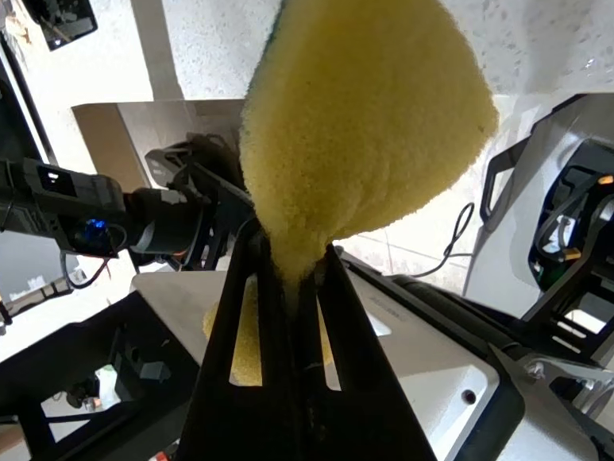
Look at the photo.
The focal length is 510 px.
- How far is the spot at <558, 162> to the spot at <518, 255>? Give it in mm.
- about 213 mm
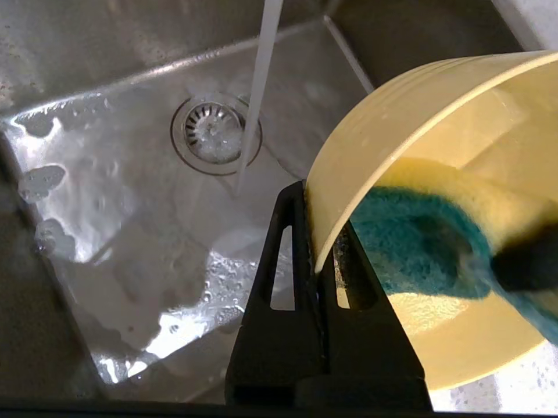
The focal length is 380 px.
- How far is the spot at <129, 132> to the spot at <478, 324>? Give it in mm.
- about 425 mm
